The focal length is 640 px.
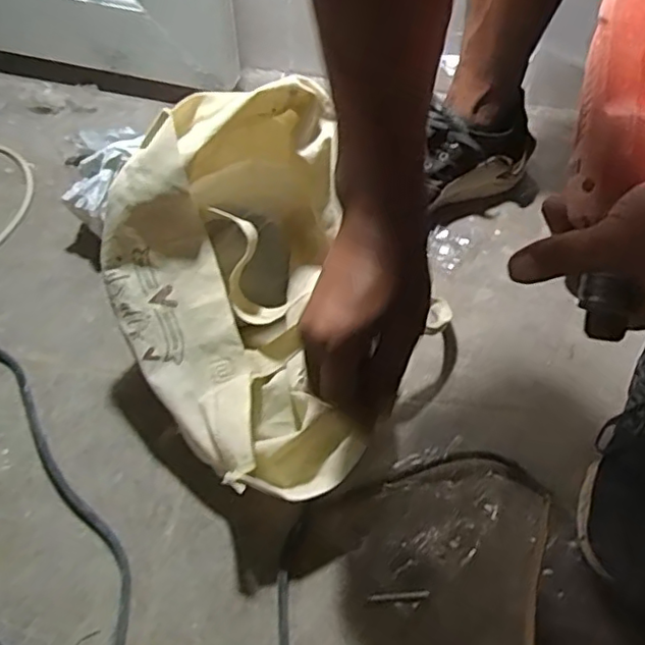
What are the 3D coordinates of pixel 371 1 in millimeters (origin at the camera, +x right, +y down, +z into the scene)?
(29, -192, 370)

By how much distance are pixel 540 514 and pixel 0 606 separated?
0.438 metres

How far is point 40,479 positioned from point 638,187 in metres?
0.525

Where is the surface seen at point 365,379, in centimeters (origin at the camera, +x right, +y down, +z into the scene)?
(2.7, 3.6, 40.3)

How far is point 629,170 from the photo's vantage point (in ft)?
1.104

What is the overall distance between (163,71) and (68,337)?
35.8 centimetres

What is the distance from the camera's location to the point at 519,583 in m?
0.514

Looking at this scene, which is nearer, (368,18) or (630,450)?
(368,18)

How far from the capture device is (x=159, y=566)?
0.542 m

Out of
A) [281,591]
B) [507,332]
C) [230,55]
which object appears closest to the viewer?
[281,591]

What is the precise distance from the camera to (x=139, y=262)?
1.761ft

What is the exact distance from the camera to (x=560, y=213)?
0.388m

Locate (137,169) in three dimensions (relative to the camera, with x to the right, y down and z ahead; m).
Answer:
(-0.143, -0.119, 0.500)

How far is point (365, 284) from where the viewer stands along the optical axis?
391 mm

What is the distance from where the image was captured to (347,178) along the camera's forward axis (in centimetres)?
41.1

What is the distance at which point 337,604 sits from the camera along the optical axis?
519 millimetres

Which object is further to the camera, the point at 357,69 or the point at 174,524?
the point at 174,524

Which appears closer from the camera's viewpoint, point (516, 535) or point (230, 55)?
point (516, 535)

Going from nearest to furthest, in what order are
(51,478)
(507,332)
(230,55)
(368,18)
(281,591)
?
(368,18) → (281,591) → (51,478) → (507,332) → (230,55)

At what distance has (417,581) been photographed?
0.524m

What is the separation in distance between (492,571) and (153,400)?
0.336 metres

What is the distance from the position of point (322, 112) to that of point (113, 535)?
39.3cm

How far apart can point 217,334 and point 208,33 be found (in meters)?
0.400
